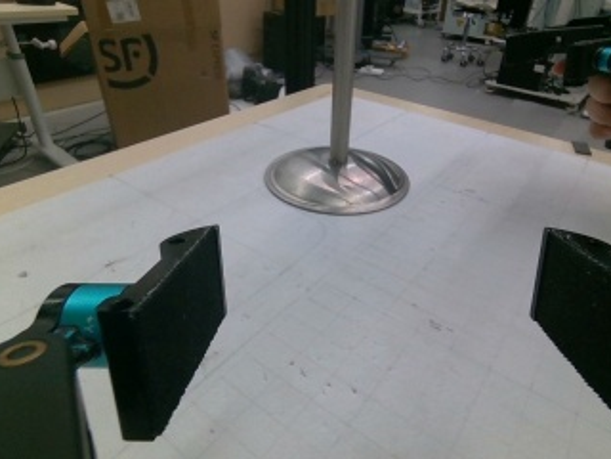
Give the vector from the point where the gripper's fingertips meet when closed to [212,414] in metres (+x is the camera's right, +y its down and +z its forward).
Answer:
(-0.066, 0.088, 0.103)

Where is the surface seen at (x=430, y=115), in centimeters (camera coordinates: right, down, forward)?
(20.4, -18.5, 66.0)

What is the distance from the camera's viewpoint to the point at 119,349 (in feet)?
0.212

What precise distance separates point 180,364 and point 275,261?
241mm

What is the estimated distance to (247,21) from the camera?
3076 mm

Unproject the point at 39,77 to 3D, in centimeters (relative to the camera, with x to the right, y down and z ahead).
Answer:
(-140.4, -80.4, 227.7)

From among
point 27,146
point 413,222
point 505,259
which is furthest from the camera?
point 27,146

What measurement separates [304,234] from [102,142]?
1.963 metres

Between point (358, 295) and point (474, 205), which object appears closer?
point (358, 295)

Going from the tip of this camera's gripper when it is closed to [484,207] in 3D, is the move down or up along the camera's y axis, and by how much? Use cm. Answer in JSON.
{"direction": "up", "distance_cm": 2.7}

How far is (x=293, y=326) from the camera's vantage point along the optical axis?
26.3 cm

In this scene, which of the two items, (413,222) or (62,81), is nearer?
(413,222)

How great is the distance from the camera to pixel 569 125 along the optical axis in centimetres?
260.0

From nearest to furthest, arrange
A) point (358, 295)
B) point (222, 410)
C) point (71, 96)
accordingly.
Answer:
point (222, 410)
point (358, 295)
point (71, 96)

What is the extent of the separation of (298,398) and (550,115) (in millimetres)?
3191

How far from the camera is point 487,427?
20.6 centimetres

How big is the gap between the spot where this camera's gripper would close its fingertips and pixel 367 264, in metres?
0.206

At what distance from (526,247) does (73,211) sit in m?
0.389

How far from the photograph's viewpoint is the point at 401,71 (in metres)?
3.552

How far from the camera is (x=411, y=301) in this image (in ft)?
0.925

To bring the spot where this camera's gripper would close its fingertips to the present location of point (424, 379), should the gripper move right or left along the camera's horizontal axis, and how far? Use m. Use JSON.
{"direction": "right", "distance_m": 0.049}

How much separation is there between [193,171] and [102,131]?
6.439 feet

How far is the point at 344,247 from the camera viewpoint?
13.11 inches

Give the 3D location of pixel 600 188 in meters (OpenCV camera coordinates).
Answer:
(0.330, -0.046, 0.436)

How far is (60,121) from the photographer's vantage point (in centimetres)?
223.5

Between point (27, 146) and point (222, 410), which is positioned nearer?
point (222, 410)

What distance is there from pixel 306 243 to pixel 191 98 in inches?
68.92
